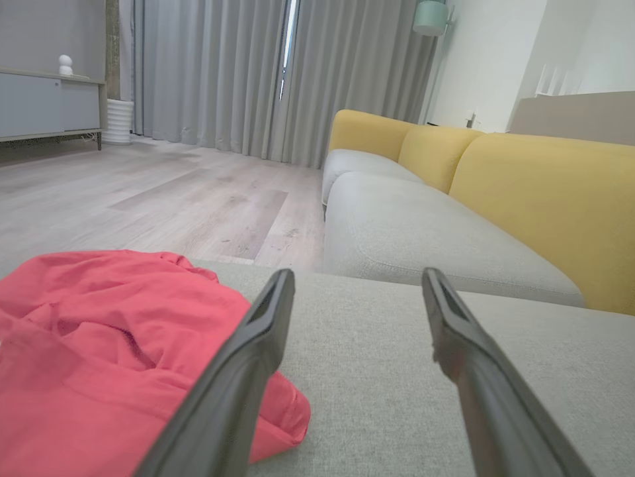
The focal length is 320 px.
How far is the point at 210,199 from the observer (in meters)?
1.941

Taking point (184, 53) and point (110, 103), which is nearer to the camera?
point (110, 103)

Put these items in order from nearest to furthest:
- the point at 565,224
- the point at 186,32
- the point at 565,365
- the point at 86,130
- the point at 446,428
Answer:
1. the point at 446,428
2. the point at 565,365
3. the point at 565,224
4. the point at 86,130
5. the point at 186,32

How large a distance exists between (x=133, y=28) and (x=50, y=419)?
4054 mm

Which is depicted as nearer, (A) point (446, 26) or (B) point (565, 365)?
(B) point (565, 365)

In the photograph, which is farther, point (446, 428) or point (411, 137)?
point (411, 137)

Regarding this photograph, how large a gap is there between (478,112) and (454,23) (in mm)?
1318

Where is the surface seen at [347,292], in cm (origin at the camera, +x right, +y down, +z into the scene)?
(3.9, 6.8, 40.5)

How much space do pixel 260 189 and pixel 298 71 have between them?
67.57 inches

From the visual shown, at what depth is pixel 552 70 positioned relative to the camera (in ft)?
5.193

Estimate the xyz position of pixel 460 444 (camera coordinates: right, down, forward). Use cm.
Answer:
(9.9, 14.4, 20.7)

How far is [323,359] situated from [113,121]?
320.5 centimetres

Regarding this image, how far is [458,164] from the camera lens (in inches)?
63.39

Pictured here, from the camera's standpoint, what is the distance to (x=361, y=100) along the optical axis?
345.7 cm

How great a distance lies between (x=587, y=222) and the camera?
73.9cm

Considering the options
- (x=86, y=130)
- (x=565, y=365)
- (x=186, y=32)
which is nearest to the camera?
(x=565, y=365)

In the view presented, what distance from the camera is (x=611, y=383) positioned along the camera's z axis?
0.284 m

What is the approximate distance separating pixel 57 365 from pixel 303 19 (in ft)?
12.319

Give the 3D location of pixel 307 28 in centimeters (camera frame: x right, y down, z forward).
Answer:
(-8.6, -205.7, 325.9)

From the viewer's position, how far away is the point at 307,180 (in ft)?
9.522

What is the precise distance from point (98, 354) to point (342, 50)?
12.088ft

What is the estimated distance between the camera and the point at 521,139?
117.9 cm

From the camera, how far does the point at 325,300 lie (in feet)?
1.233
